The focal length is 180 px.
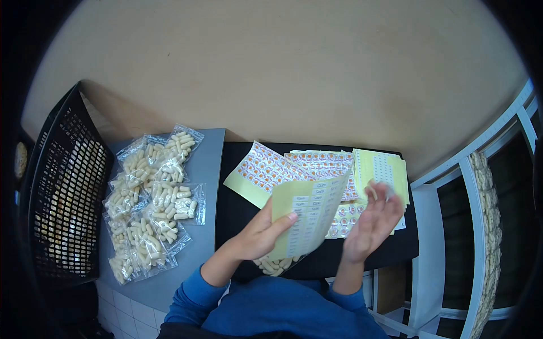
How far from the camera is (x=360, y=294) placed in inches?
9.62

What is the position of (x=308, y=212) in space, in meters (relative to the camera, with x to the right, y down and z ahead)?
(0.048, 0.056, 0.221)

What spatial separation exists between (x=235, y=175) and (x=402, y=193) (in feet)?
1.784

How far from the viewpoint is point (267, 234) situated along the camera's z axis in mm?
197

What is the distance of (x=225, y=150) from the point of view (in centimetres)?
49.7

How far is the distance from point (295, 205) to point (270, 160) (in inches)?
11.47

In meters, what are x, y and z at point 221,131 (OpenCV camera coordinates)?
(-0.135, -0.103, 0.455)

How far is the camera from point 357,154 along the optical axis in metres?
0.499

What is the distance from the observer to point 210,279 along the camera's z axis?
21.3cm

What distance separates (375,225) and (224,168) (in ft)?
1.324

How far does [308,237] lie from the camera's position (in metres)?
0.254

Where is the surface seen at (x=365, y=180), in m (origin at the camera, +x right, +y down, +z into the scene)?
(0.281, 0.030, 0.472)

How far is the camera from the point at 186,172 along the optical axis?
1.303ft

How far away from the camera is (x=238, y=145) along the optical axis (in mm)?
508

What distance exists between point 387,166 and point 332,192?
0.419 meters

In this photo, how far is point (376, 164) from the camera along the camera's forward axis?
492mm
